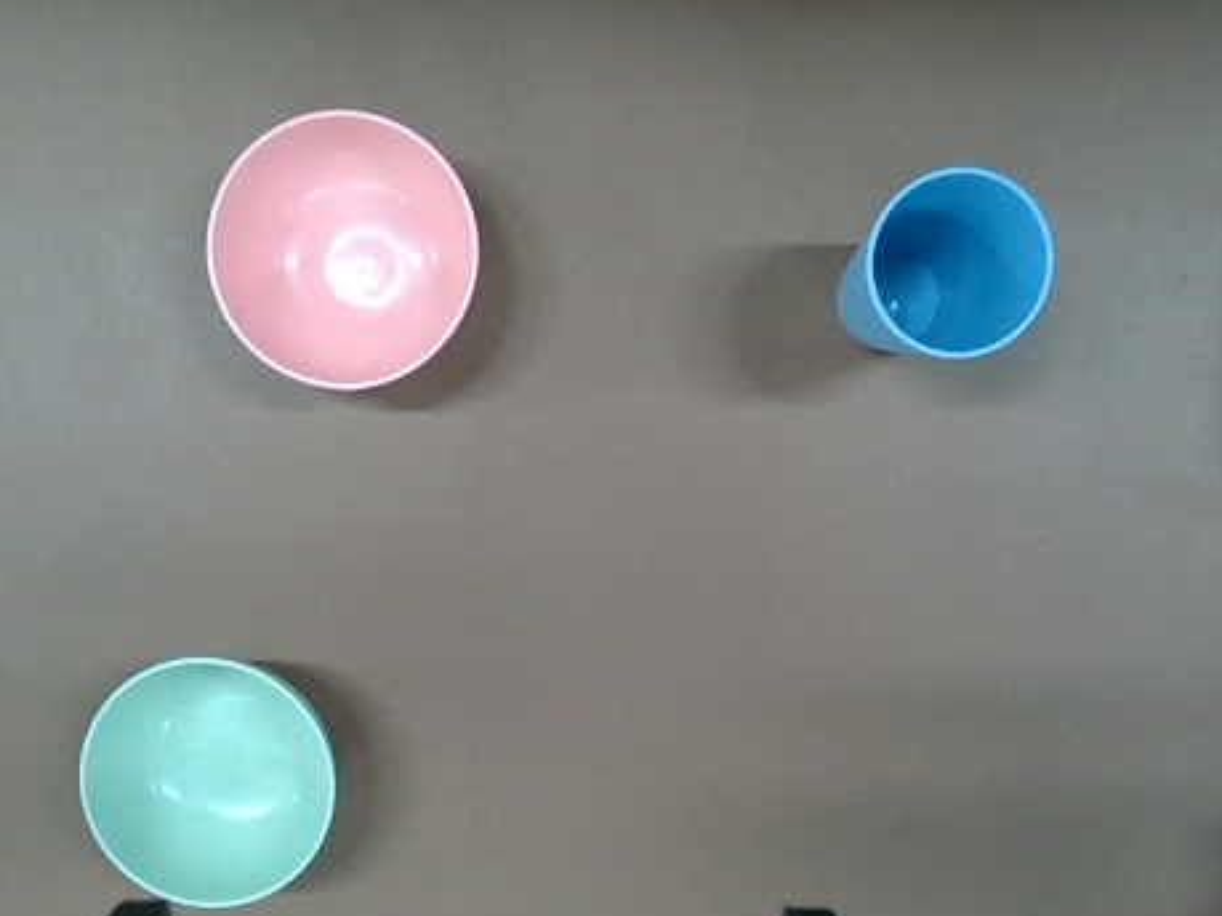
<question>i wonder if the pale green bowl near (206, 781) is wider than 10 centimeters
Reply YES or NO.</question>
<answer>YES</answer>
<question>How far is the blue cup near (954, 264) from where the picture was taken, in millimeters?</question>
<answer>528 millimeters</answer>
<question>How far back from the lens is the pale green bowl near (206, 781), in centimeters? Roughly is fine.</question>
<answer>58 centimeters</answer>
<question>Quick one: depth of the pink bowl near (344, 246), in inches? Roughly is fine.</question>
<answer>22 inches</answer>
